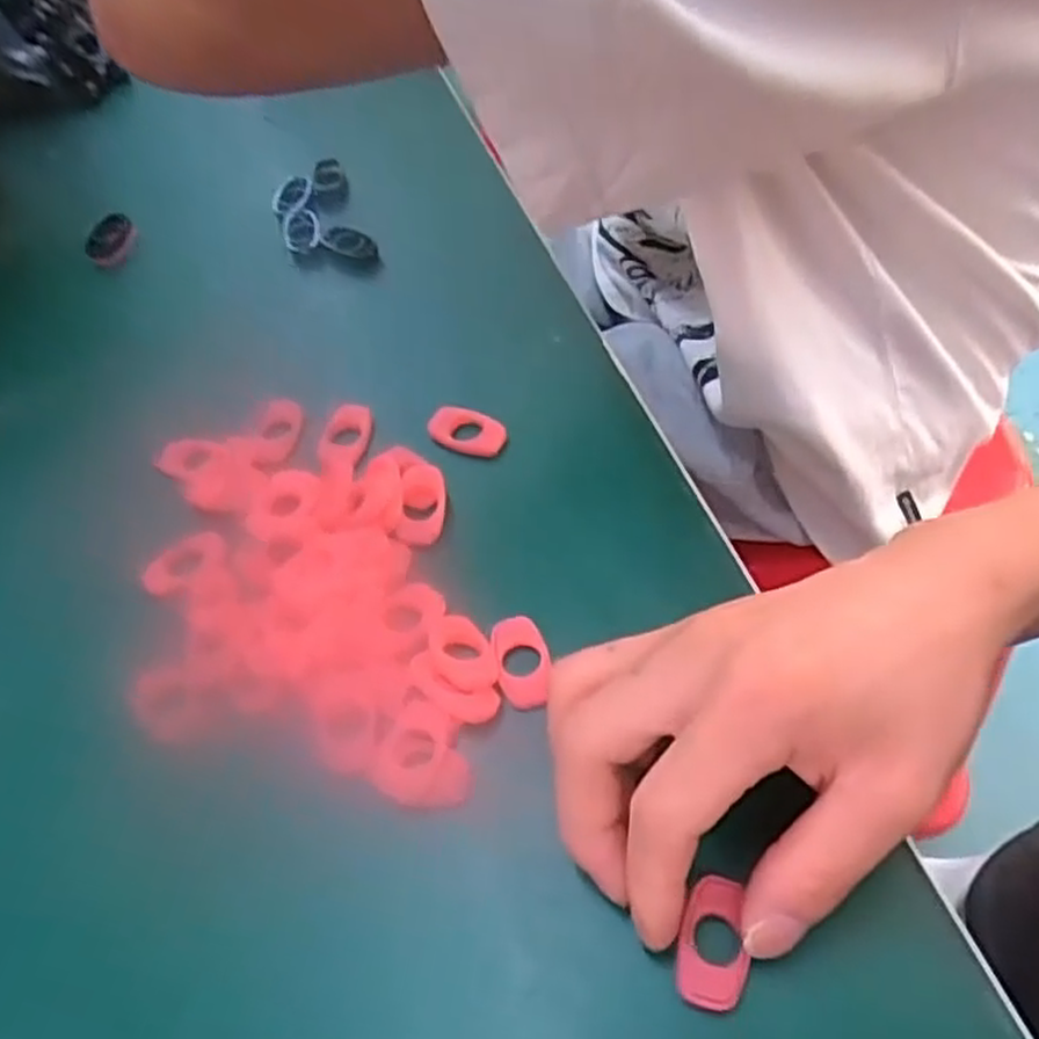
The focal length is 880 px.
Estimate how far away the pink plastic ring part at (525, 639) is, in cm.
30.2
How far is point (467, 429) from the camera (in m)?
0.36
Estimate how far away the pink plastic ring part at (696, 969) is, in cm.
24.2
